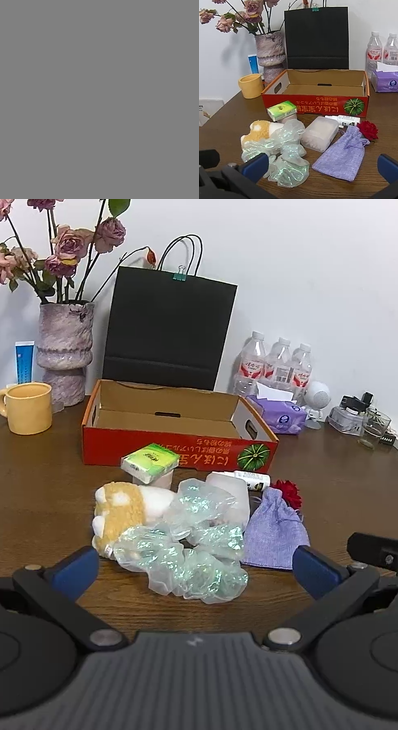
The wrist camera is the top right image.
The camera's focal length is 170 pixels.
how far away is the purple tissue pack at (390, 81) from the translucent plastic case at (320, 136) 38.9 centimetres
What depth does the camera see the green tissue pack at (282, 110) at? 41.3 centimetres
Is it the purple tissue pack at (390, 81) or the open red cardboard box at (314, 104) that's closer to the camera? The open red cardboard box
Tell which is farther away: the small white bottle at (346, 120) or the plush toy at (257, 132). The small white bottle
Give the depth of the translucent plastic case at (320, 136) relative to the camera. 36.9 centimetres
